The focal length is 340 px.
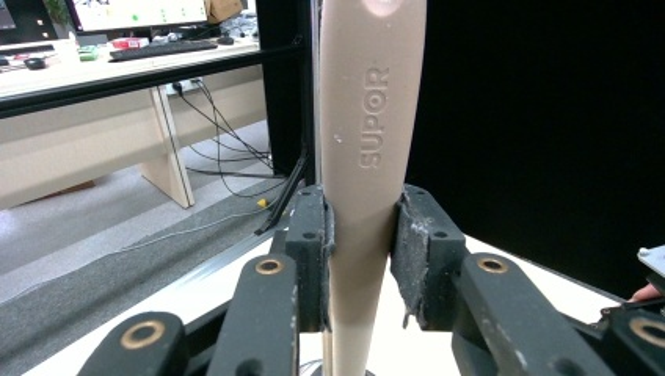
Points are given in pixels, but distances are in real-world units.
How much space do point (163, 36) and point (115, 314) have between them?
52.74 inches

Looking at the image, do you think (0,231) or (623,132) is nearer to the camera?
(623,132)

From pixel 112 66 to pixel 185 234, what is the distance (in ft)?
2.567

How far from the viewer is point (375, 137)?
8.5 centimetres

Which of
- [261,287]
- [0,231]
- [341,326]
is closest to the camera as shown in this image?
[261,287]

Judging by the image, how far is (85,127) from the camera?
1.340 m

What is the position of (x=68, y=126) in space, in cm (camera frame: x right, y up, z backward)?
(-101.5, 23.9, -129.6)

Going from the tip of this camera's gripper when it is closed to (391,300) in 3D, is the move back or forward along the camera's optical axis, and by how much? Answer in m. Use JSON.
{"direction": "forward", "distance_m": 0.376}

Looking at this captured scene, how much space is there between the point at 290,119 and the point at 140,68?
667mm

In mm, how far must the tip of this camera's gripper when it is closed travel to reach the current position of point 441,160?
1093

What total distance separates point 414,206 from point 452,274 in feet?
0.070

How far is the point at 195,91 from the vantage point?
5.243 feet

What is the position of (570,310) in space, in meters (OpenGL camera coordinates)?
(0.325, -0.168, -0.463)

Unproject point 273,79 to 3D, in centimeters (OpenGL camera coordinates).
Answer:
(-27.6, 51.2, -159.1)

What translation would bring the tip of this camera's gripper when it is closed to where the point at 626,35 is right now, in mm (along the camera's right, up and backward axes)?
(644, 349, -640)

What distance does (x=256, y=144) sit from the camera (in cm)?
227.5

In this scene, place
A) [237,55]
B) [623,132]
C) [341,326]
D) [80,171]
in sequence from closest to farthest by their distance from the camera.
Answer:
[341,326], [623,132], [237,55], [80,171]

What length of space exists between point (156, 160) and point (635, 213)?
1.968 m

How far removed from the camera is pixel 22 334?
3.871 feet

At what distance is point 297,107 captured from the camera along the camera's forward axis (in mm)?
1634

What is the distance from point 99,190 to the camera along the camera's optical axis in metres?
1.981

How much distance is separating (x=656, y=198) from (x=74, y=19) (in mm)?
2100

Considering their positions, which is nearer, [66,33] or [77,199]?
[66,33]

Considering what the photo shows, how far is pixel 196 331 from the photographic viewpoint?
0.213 feet

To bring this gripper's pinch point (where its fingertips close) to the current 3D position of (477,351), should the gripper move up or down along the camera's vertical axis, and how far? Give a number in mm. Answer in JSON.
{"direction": "down", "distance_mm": 26}

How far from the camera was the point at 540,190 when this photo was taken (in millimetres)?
977

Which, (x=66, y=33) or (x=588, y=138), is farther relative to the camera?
(x=66, y=33)
